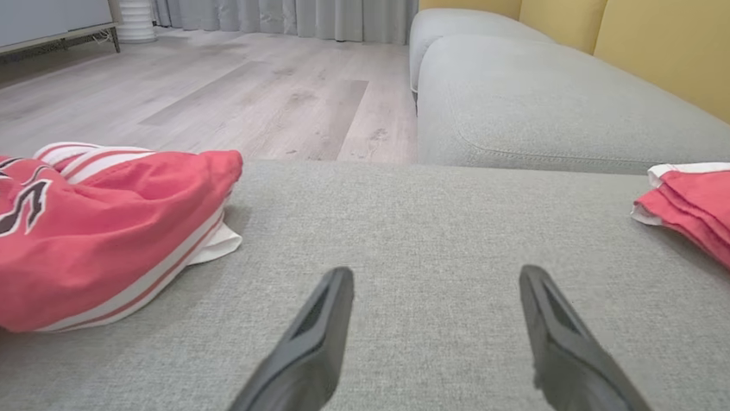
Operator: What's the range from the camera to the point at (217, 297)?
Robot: ~23.0 centimeters
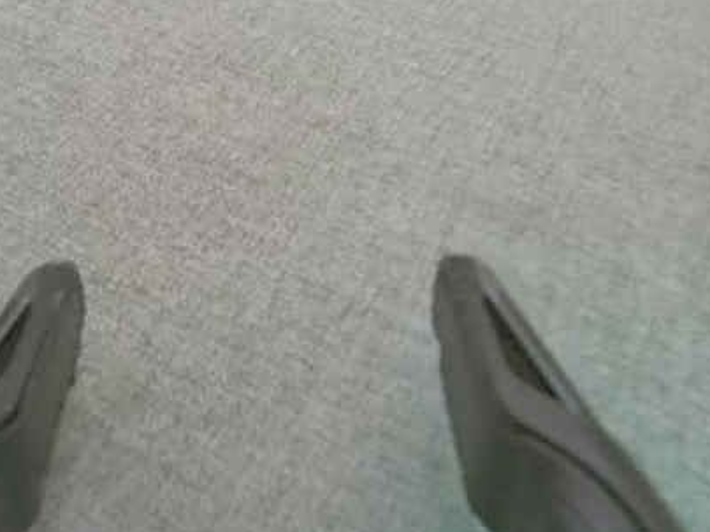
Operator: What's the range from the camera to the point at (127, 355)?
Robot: ~10.8 centimeters
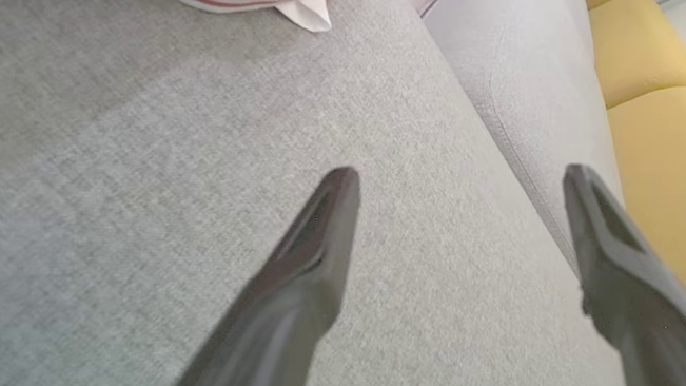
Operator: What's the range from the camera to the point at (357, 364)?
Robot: ~20.0 centimeters
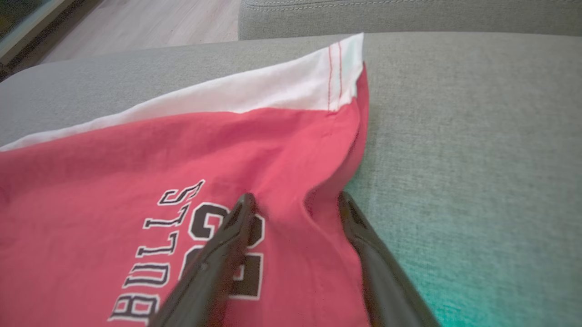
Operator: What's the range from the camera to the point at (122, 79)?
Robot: ~21.7 centimeters
